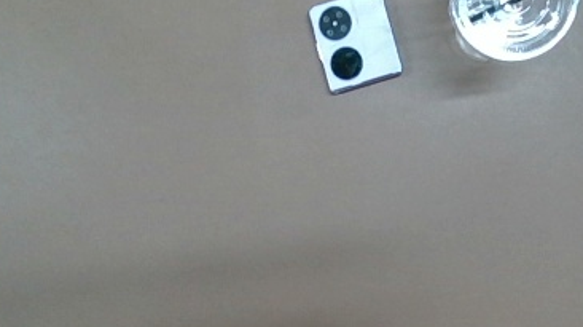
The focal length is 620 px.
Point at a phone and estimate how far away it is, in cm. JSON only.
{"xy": [356, 45], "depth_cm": 61.0}
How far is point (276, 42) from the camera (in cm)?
62.1
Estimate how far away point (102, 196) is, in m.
0.653
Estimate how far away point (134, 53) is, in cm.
62.8
